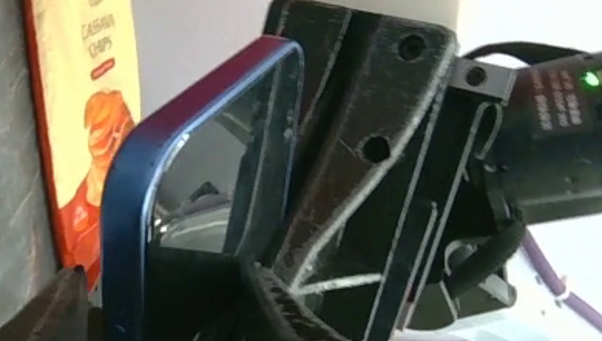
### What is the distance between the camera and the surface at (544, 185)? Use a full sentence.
The distance between the lens and the surface at (544, 185) is 0.28 meters.

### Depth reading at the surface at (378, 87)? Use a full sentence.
The distance between the lens and the surface at (378, 87) is 0.20 meters.

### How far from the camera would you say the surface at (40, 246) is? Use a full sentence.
Measured from the camera, the surface at (40, 246) is 0.48 meters away.

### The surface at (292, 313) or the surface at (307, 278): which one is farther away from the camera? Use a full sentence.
Between the surface at (307, 278) and the surface at (292, 313), the one that lies farther from the camera is the surface at (307, 278).

